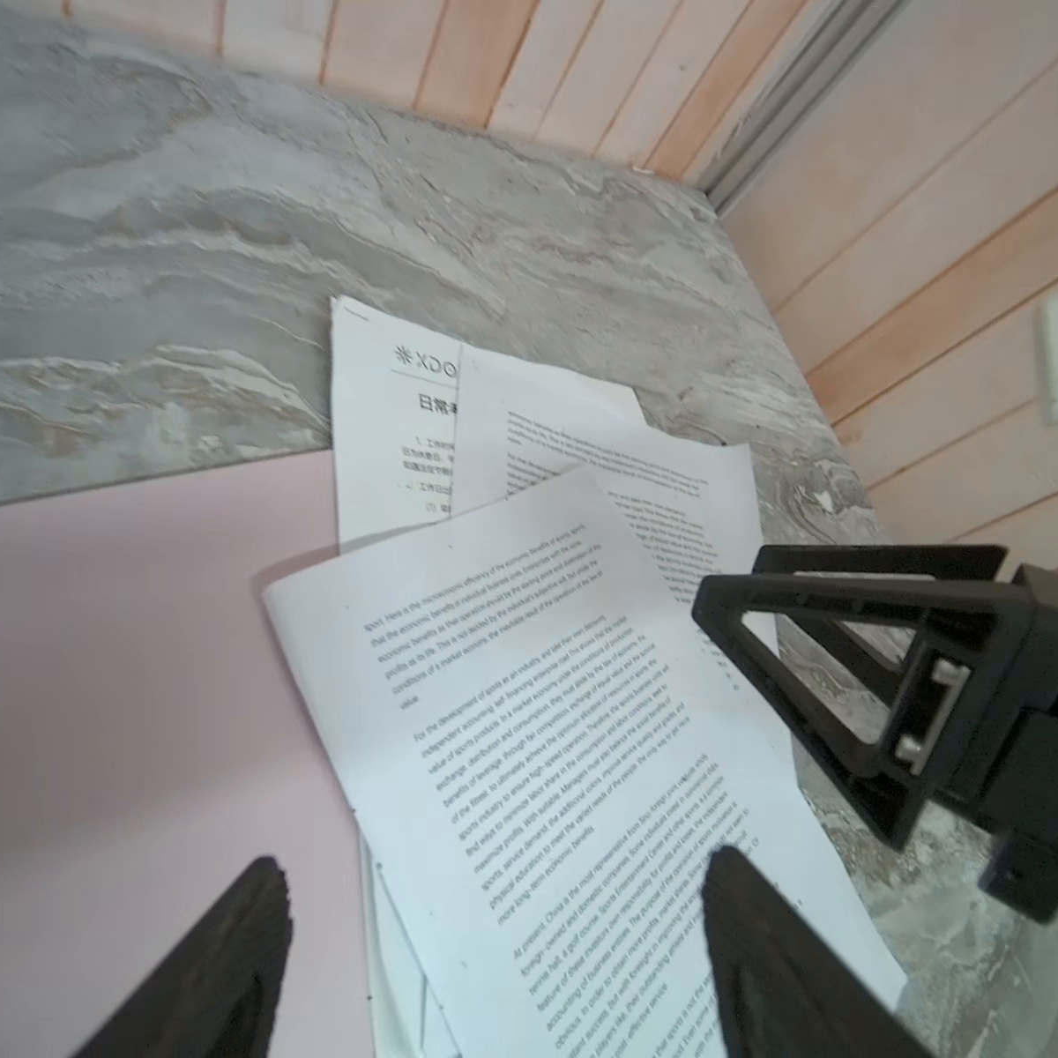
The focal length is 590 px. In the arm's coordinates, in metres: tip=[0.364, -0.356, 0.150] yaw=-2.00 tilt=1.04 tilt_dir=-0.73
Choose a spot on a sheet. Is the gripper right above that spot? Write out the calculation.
Sheet: at (502, 670)
Where the gripper would land: (303, 896)
Gap right in the picture ≈ 0.077 m
Gap up in the picture ≈ 0.084 m
Picture right, in the arm's axes = (cos(yaw), sin(yaw)) = (cos(-2.00), sin(-2.00)) = (-0.416, -0.909)
Picture up, in the arm's axes = (-sin(yaw), cos(yaw)) = (0.909, -0.416)
Move = gap right * picture right + gap up * picture up = 0.077 * (-0.416, -0.909) + 0.084 * (0.909, -0.416) = (0.044, -0.105) m
New position = tip + move = (0.364, -0.356) + (0.044, -0.105) = (0.408, -0.461) m
Length of the move = sqrt(0.044^2 + (-0.105)^2) = 0.114 m
Lined up (within 0.02 m)? 0.114 >= 0.02, so no
